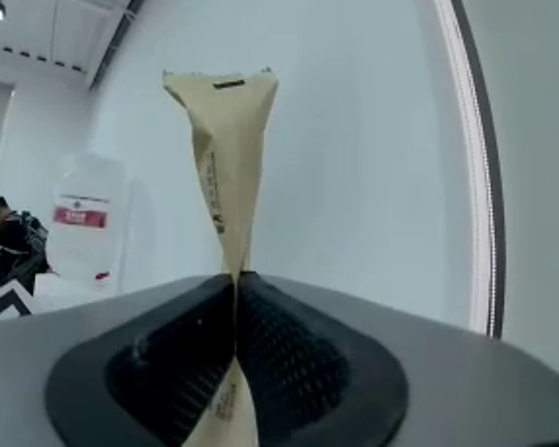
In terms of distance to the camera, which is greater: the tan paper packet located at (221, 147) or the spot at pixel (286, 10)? The spot at pixel (286, 10) is further away.
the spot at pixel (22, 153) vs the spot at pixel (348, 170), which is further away The spot at pixel (22, 153).
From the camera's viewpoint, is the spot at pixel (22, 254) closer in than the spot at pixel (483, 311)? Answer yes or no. no
